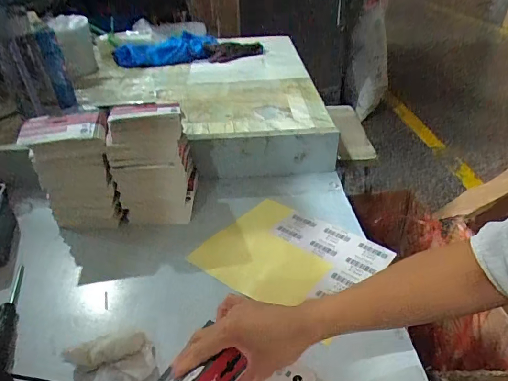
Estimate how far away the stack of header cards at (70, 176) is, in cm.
59.9
